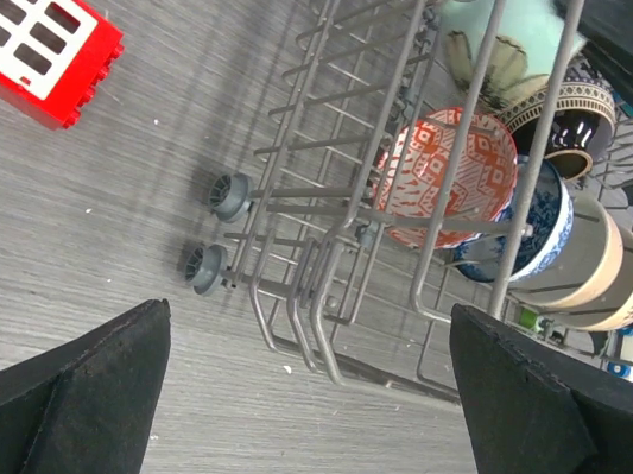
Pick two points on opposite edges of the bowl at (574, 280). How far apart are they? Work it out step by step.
Real size ≈ 9.5 cm
Edges: (546, 308), (610, 216)
Size in pixels = sqrt((610 - 546)^2 + (308 - 216)^2) = 112 px
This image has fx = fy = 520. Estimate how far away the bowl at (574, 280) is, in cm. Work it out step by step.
Depth = focal length * real size / size in pixels = 520 * 9.5 / 112 = 44.1 cm
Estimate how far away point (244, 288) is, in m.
0.385
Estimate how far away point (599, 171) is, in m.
0.666
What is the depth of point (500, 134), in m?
0.376
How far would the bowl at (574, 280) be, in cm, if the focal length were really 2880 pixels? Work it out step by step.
Depth = focal length * real size / size in pixels = 2880 * 9.5 / 112 = 244.3 cm
